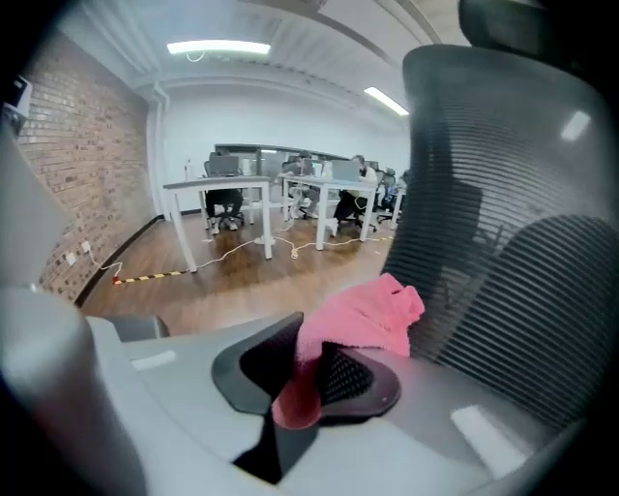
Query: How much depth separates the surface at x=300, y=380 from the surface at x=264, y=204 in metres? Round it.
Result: 1.0
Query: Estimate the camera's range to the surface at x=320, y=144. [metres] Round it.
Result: 3.1
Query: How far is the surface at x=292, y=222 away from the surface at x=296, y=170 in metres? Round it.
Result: 0.9
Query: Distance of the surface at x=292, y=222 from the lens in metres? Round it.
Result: 2.4
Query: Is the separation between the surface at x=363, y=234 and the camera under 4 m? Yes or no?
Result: yes
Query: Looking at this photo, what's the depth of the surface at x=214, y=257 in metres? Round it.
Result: 1.3
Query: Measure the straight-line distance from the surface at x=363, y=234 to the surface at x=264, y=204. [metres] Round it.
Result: 1.3
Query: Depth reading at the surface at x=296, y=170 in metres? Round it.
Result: 2.2
